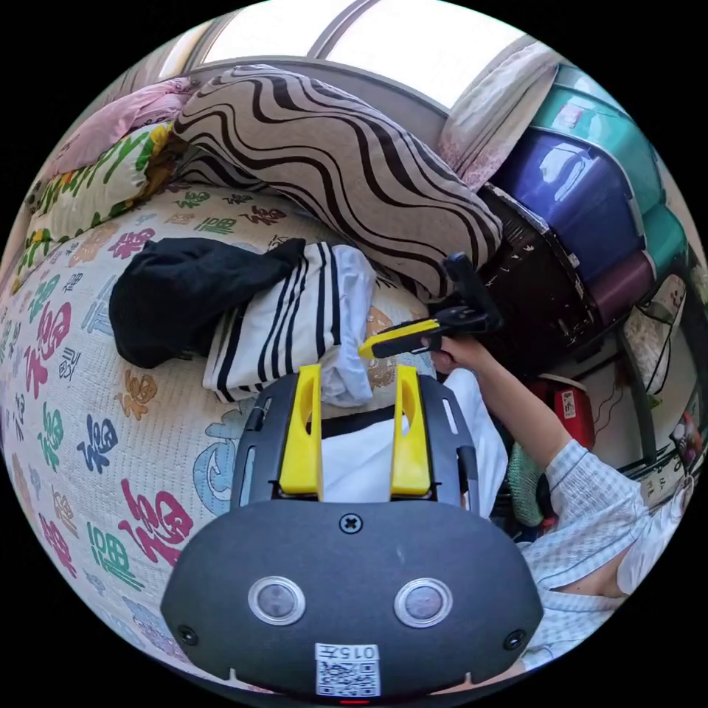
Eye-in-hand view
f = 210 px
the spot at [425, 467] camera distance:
0.065 m
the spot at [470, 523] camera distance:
0.043 m
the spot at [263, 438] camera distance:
0.074 m
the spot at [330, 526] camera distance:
0.045 m
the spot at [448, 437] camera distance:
0.075 m
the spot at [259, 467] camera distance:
0.064 m
